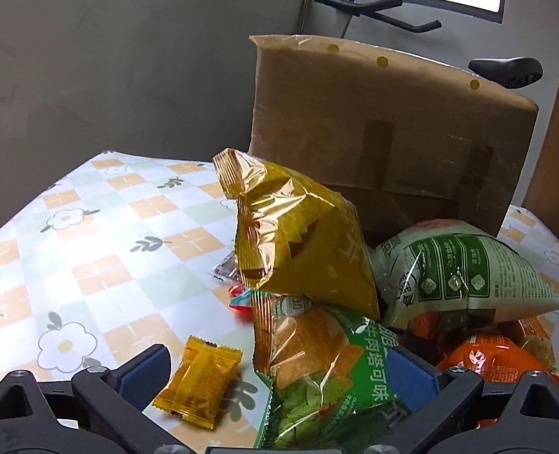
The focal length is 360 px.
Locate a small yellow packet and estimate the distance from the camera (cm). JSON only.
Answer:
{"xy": [200, 379], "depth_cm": 22.7}

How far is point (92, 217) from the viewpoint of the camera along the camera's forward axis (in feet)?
1.393

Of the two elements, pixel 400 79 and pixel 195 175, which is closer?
pixel 400 79

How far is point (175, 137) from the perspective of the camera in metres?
1.332

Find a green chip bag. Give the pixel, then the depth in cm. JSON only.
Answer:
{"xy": [322, 372], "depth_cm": 17.7}

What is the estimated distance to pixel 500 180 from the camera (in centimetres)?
32.7

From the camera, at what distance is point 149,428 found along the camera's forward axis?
64 mm

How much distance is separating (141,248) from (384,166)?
0.892 ft

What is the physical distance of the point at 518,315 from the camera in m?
0.226

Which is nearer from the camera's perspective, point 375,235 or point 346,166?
point 346,166

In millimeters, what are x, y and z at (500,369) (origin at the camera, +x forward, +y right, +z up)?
(194, 151, -93)

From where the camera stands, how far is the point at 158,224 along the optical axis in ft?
1.385

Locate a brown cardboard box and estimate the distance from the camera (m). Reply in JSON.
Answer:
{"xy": [389, 134], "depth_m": 0.319}

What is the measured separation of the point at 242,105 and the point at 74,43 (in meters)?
0.795

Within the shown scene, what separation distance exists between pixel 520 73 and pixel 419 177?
757mm

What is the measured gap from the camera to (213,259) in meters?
0.371

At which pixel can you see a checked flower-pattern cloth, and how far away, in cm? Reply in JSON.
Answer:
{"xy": [93, 267], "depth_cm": 33.9}

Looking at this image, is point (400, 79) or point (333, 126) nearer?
point (400, 79)

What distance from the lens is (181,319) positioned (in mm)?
292

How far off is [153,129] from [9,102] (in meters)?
0.560

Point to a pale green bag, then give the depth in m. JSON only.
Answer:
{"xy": [460, 277], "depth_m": 0.243}

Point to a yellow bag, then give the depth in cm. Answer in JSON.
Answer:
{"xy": [303, 248], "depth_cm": 19.8}

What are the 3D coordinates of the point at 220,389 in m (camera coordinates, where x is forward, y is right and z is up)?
(0.226, -0.041, -0.111)
